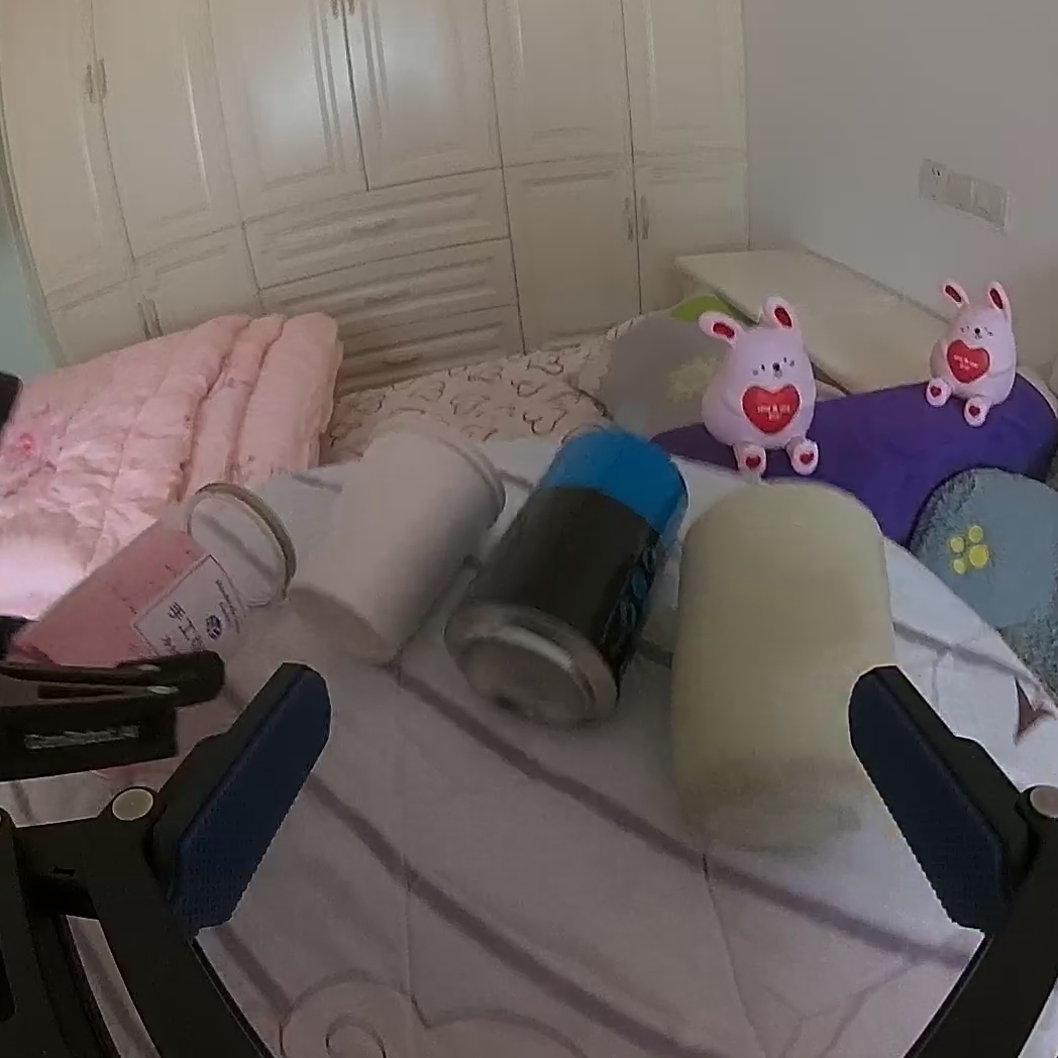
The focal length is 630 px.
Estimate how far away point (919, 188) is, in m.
1.091
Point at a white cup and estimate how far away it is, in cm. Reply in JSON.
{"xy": [421, 498], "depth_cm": 25.1}
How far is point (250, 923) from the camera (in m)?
0.151
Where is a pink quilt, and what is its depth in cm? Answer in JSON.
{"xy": [112, 438], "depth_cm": 82.3}
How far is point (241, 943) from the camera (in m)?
0.144
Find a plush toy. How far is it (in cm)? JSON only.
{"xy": [757, 407], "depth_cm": 56.7}
